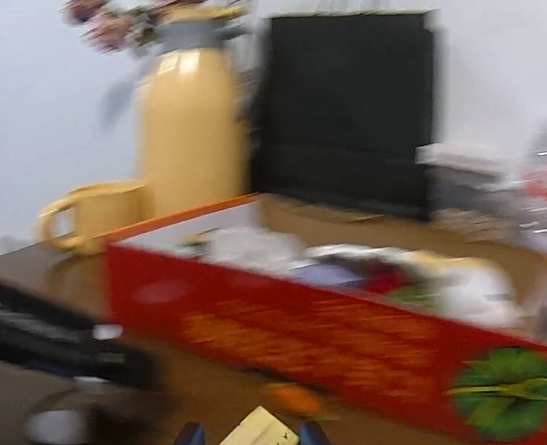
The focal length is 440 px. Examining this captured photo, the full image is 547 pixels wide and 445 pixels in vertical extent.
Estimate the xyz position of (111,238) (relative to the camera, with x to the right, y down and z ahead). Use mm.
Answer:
(-123, 9, 329)

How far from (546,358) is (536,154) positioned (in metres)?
0.484

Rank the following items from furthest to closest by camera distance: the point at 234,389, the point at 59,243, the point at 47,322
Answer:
1. the point at 59,243
2. the point at 234,389
3. the point at 47,322

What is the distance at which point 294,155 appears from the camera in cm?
64.5

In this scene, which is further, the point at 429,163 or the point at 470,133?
the point at 470,133

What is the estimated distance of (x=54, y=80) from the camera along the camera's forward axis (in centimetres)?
101.9

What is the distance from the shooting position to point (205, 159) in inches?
21.82

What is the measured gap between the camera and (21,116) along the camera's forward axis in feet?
3.631

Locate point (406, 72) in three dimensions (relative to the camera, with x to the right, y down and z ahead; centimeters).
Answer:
(17.0, -20.0, 54.5)

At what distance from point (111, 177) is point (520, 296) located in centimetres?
86.2

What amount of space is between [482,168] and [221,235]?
0.319 meters

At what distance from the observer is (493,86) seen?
0.595m

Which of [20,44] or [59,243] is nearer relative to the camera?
[59,243]

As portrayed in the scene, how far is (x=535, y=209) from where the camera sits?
1.800 feet

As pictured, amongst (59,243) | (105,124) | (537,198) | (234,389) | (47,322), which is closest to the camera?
(47,322)

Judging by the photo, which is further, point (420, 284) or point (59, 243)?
point (59, 243)

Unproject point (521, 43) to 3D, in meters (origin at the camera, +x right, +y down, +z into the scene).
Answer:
(0.364, -0.288, 0.560)

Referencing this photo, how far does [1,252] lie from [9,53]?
0.640 meters

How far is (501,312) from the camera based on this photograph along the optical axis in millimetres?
273

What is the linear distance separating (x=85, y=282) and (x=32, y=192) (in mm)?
862

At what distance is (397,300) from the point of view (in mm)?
247

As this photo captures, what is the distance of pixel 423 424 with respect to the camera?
0.724ft

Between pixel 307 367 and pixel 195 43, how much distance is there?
0.448 m
